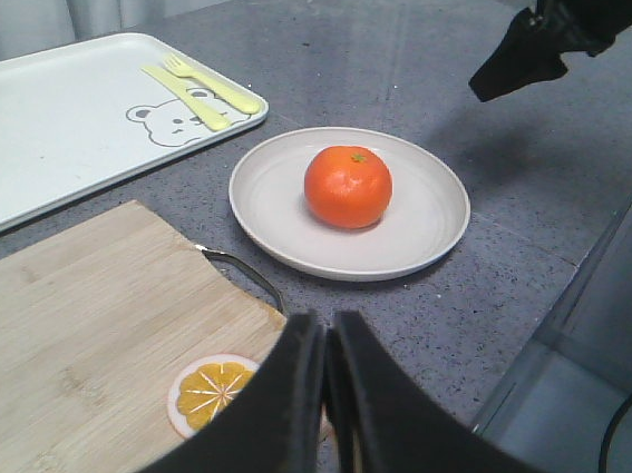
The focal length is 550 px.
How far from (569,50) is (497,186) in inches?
6.63

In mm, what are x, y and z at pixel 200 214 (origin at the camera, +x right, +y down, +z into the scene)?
(-96, -19, 455)

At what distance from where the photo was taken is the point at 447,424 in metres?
0.075

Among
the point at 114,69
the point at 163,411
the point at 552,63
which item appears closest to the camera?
the point at 163,411

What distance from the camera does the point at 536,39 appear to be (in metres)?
0.372

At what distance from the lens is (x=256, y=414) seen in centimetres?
7.8

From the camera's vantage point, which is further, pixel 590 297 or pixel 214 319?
pixel 590 297

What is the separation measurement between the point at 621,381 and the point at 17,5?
4.705 feet

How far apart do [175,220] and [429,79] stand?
15.62 inches

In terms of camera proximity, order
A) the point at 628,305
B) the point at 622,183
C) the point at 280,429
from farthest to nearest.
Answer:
the point at 628,305 > the point at 622,183 > the point at 280,429

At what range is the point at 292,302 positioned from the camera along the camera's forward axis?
0.389 m

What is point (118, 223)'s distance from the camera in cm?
41.3

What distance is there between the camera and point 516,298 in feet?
1.335

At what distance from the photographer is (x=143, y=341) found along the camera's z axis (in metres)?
0.336

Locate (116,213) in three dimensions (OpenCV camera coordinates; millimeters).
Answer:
(-153, -18, 422)

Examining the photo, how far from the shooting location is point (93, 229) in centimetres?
40.6

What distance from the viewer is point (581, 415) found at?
1329mm

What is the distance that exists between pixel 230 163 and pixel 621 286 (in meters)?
1.017

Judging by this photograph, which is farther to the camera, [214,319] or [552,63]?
[552,63]

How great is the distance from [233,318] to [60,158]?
10.03 inches

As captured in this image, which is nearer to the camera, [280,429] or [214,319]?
[280,429]

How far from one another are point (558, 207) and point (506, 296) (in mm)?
138

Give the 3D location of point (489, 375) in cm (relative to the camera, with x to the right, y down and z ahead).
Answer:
(11.2, 8.9, 35.4)
